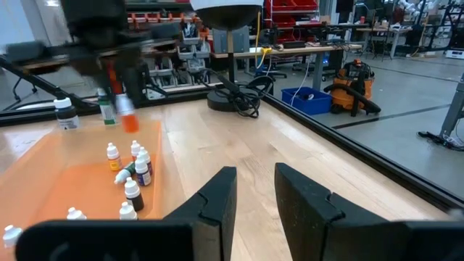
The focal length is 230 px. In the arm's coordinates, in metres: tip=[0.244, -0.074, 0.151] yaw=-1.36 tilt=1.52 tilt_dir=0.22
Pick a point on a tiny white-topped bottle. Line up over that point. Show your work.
Tiny white-topped bottle: pixel (13, 231)
Where the gripper would land: below the picture
Gap right in the picture ≈ -0.236 m
Gap up in the picture ≈ 0.080 m
Picture right, in the arm's axes = (cos(yaw), sin(yaw)) = (cos(-1.36), sin(-1.36)) = (0.209, -0.978)
Picture up, in the arm's axes = (-sin(yaw), cos(yaw)) = (0.978, 0.209)
Move = gap right × picture right + gap up × picture up = -0.236 × (0.209, -0.978) + 0.080 × (0.978, 0.209) = (0.029, 0.248) m
Goal = tip + move = (0.244, -0.074) + (0.029, 0.248) = (0.273, 0.174) m
Length of the move = √(0.029² + 0.248²) = 0.250 m
Lined up to begin with (within 0.02 m)? 0.250 ≥ 0.02, so no
